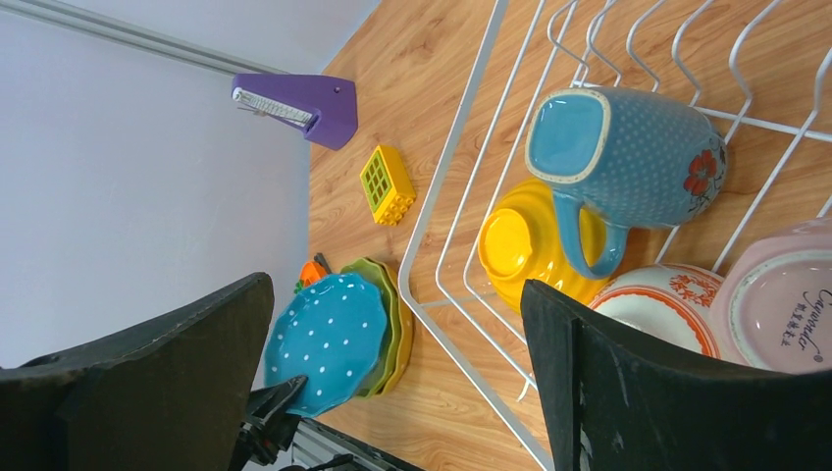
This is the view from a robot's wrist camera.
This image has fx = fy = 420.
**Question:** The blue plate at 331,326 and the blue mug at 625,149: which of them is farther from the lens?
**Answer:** blue plate

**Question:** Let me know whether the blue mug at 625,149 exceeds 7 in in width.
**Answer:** No

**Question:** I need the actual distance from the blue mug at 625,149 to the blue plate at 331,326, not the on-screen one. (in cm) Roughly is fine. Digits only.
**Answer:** 45

